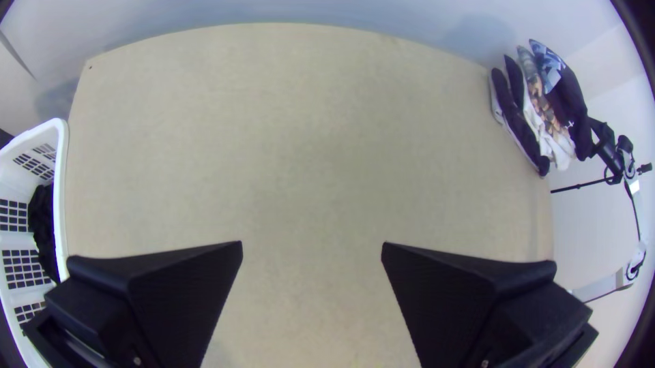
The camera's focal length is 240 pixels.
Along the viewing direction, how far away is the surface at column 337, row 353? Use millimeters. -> Approximately 264 millimeters.
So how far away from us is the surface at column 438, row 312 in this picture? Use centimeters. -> Approximately 6 centimeters.
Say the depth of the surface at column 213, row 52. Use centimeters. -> Approximately 30 centimeters.
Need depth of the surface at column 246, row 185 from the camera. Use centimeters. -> Approximately 28 centimeters.
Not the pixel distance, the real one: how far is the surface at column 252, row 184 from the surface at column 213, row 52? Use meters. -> Approximately 0.22 meters.
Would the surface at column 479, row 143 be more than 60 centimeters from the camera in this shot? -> No.
